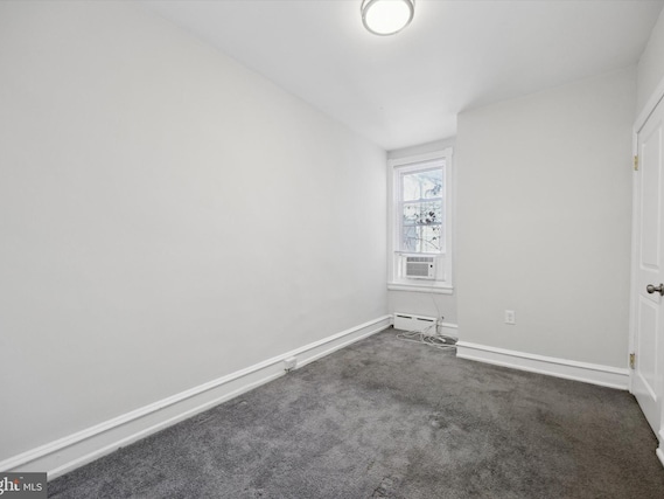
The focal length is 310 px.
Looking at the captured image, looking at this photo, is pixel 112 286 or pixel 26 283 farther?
pixel 112 286

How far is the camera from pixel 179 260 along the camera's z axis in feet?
6.73

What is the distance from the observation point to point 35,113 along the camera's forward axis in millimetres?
1513

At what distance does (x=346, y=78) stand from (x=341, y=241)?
165cm

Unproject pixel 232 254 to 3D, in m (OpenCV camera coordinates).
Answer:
(-0.76, 0.04, 2.39)

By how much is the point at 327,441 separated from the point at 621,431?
1.78m

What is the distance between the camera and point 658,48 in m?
1.87

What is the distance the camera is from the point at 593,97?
8.32ft

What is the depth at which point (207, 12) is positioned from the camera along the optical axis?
1.92 m

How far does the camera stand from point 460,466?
5.07 feet

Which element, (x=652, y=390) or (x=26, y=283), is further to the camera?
(x=652, y=390)

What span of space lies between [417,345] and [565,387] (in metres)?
1.44

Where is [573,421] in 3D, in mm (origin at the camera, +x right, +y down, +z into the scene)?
(1560, 1106, 1940)

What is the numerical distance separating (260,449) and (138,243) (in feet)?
4.53

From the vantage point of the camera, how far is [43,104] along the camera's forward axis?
1.54 metres

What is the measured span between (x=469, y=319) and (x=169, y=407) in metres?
2.74

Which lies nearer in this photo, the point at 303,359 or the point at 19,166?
the point at 19,166

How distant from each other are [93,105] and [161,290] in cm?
109

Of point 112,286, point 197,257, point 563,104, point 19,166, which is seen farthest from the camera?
point 563,104

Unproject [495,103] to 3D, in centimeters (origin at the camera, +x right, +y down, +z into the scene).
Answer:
(162, -144, 300)

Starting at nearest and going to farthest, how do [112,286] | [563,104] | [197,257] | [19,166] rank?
[19,166] < [112,286] < [197,257] < [563,104]

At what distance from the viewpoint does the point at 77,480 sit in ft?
4.95

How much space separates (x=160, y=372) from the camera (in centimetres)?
195
